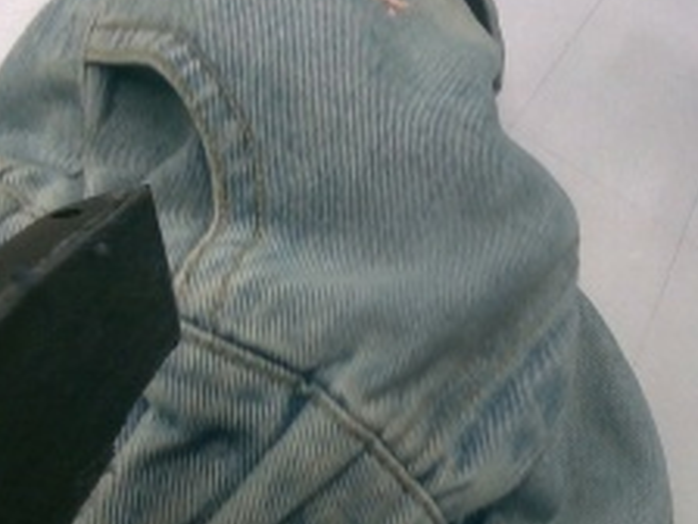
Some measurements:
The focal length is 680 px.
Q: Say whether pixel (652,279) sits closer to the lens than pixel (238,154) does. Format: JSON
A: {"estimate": false}
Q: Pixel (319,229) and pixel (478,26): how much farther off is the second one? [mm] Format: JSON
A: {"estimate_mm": 58}
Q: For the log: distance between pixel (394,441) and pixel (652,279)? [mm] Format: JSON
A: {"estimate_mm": 187}
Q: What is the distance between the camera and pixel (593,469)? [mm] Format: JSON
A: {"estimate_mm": 159}
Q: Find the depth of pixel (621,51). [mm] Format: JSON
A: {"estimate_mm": 347}
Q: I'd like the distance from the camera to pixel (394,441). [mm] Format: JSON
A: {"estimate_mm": 128}
